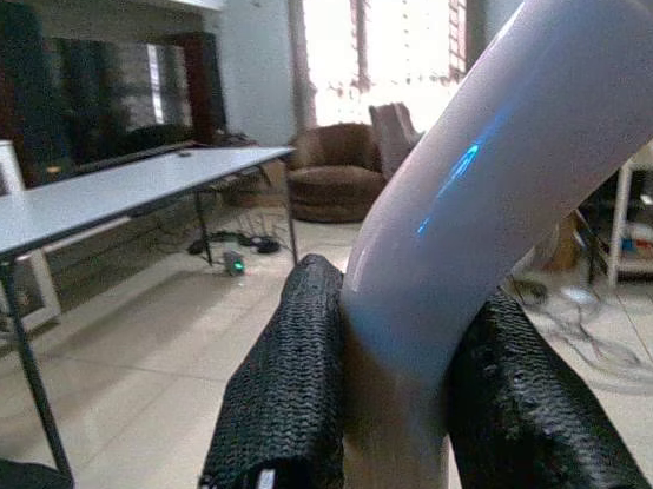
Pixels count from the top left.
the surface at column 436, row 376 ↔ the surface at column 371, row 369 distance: 0.011 m
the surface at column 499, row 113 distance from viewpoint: 0.066 m
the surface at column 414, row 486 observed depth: 0.081 m
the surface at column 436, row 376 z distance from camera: 0.071 m
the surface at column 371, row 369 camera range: 0.078 m
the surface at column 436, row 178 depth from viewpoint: 0.071 m
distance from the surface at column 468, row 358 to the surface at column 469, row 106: 0.037 m
